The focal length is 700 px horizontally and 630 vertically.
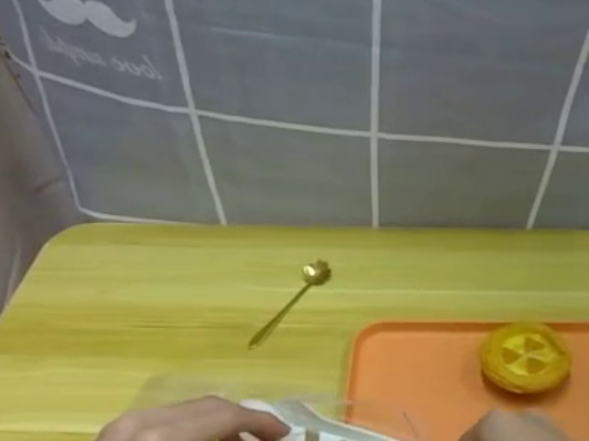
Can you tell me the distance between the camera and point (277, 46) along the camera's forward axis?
57.4 centimetres

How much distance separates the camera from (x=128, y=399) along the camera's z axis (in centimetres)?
59.7

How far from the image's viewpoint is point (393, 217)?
704 mm

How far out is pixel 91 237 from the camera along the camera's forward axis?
0.776 m

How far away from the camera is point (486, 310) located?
1.987ft

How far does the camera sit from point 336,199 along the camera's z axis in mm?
698

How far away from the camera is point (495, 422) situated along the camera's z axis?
38.2 cm

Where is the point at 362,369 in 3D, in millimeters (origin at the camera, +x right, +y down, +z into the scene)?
(56, 139, 578)

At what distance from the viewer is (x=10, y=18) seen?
0.686 meters

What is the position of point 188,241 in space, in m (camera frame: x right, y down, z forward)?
(-0.103, 0.024, 0.744)

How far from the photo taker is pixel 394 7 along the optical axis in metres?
0.516
